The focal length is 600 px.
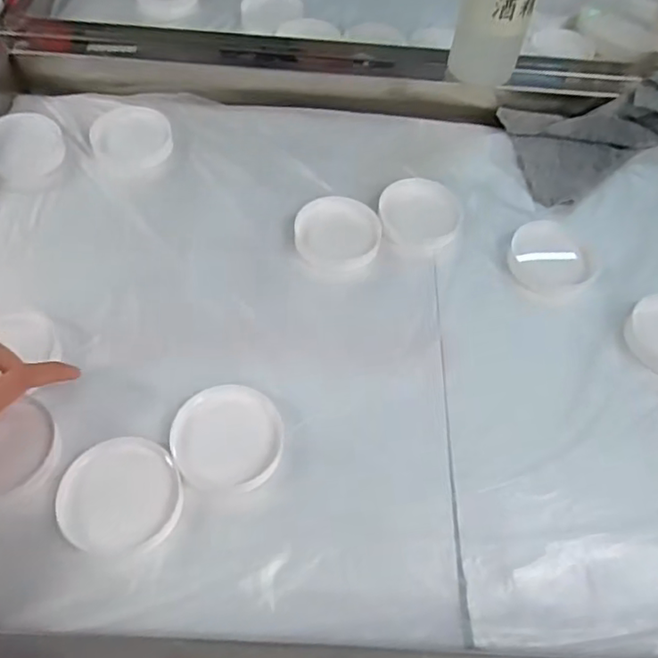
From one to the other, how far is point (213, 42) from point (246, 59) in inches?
1.70

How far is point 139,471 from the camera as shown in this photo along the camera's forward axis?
40.9 centimetres

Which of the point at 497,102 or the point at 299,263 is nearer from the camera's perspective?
the point at 299,263

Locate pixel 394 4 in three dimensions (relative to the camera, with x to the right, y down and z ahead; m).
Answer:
(0.085, -0.418, 0.774)

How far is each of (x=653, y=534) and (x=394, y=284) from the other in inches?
10.67

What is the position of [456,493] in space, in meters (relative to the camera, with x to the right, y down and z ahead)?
(0.090, 0.117, 0.425)

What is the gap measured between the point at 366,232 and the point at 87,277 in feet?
0.811

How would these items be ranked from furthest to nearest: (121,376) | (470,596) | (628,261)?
(628,261)
(121,376)
(470,596)

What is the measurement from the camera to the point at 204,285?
1.707 ft

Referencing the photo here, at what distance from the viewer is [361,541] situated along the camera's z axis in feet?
1.316

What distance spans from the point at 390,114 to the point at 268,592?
504mm

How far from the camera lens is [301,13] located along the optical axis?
0.748 meters

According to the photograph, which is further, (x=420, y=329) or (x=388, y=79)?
(x=388, y=79)

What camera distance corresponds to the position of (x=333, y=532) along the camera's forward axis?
40.3 cm

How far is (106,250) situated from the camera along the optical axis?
53.2cm

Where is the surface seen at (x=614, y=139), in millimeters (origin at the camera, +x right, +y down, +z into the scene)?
(304, -201, 637)

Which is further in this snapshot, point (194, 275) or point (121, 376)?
point (194, 275)

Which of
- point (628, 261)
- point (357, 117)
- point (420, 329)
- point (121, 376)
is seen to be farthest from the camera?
point (357, 117)

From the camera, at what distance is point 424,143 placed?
0.631 metres

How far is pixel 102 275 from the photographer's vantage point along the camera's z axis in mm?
518

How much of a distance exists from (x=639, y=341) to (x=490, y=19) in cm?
33.3

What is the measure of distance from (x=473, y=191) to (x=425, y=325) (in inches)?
6.75

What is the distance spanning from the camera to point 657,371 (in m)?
0.494
